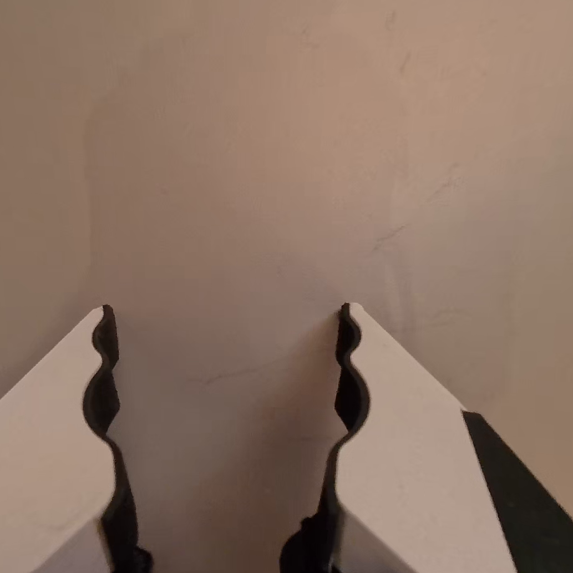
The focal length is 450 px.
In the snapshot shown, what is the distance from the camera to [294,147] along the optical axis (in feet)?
0.541

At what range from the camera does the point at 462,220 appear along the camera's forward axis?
168mm

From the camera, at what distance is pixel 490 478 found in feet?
0.254

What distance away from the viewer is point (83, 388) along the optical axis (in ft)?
0.288

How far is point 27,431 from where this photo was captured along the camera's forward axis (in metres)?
0.075

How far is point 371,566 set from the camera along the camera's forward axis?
0.064 metres

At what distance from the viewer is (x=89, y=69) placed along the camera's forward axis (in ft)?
0.526

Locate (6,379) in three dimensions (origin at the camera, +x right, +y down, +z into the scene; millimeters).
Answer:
(-96, 33, 138)

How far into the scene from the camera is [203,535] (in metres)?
0.137

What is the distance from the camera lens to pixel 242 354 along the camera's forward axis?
150 mm

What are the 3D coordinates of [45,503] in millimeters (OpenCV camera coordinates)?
(-38, 35, 62)

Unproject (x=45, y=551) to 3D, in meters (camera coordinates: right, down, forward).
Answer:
(-0.034, 0.038, 0.054)
